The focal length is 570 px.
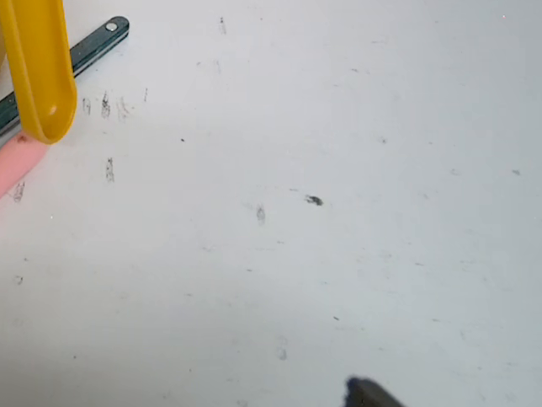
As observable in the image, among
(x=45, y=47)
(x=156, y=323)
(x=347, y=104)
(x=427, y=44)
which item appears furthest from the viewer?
(x=427, y=44)

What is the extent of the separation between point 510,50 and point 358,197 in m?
0.139

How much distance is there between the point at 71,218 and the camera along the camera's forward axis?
222 millimetres

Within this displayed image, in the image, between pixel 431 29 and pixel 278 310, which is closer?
pixel 278 310

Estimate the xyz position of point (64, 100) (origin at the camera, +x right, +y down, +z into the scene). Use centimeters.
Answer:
(-7.5, -3.4, 20.3)

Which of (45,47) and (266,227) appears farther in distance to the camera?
(266,227)

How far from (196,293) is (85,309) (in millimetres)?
41

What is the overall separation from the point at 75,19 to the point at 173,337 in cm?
17.5

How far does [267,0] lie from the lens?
33.6 cm

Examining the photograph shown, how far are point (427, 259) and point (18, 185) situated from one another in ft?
0.525

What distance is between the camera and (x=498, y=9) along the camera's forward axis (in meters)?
0.370

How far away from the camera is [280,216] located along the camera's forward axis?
250 mm

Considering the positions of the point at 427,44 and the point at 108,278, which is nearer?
the point at 108,278

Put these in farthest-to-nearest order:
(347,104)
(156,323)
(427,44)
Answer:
(427,44) > (347,104) > (156,323)

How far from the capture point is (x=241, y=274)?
0.754 feet

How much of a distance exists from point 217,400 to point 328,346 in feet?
0.143

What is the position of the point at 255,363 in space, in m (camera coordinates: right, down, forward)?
(-0.008, 0.049, 0.213)

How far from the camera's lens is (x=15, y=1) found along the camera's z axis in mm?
160

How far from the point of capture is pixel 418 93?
12.29 inches

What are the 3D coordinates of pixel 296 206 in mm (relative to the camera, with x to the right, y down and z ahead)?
(8, 0, 254)

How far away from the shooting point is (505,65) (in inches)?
13.32

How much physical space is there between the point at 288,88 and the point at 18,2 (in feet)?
0.520

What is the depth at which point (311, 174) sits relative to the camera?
267 mm
